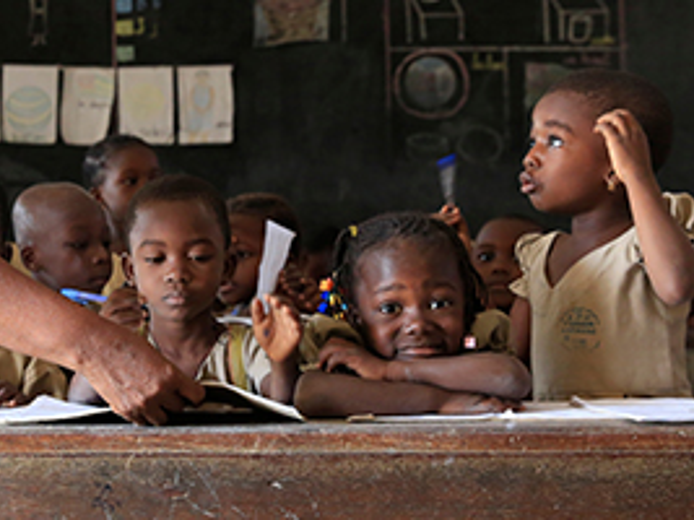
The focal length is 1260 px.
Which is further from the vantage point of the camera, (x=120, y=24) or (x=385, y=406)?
(x=120, y=24)

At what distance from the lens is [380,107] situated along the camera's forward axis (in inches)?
282

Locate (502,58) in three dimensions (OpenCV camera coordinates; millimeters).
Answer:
(869, -1131, 7203)

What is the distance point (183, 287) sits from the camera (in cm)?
217

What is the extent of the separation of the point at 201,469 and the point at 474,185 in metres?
5.98

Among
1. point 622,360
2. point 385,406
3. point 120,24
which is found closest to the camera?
point 385,406

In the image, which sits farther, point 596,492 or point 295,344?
point 295,344

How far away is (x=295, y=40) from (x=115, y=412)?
589 cm

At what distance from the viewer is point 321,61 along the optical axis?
7.12 m

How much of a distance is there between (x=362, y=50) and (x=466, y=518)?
239 inches

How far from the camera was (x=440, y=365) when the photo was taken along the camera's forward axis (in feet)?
5.90

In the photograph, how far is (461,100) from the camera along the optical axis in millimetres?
7205

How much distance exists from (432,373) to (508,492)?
549 mm

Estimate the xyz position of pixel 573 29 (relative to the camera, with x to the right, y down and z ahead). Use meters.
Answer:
(1.26, -1.29, 7.25)

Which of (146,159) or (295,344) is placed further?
(146,159)

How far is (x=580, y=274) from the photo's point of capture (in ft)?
7.44

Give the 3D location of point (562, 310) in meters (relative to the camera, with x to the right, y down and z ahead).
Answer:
(0.38, 0.09, 2.27)

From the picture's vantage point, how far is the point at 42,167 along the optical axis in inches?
271

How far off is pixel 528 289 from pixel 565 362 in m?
0.18

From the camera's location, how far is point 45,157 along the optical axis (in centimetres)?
690

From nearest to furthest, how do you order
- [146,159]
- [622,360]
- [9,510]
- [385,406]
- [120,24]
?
[9,510], [385,406], [622,360], [146,159], [120,24]

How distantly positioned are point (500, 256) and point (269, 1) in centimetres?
403

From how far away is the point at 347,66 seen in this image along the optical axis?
7144 millimetres
